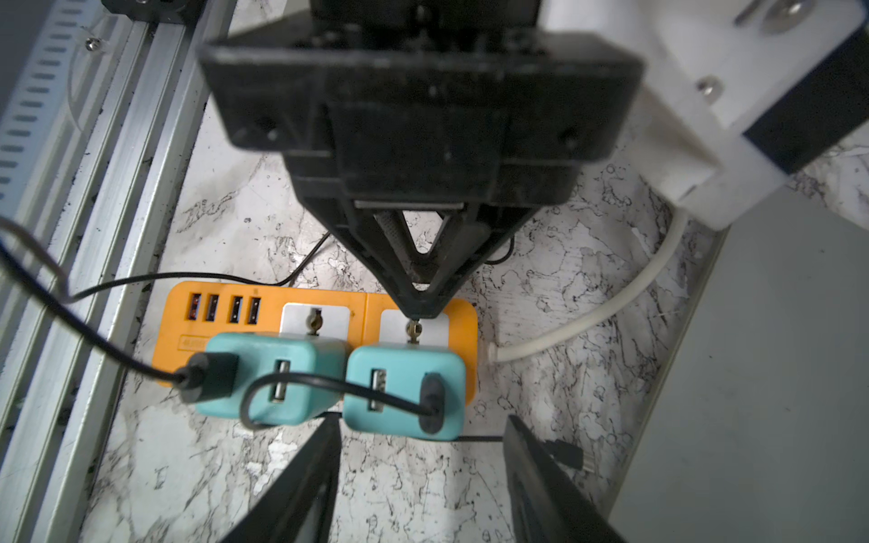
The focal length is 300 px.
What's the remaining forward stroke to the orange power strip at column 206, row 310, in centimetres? 6.3 cm
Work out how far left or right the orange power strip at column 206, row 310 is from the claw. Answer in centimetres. left 11.0 cm
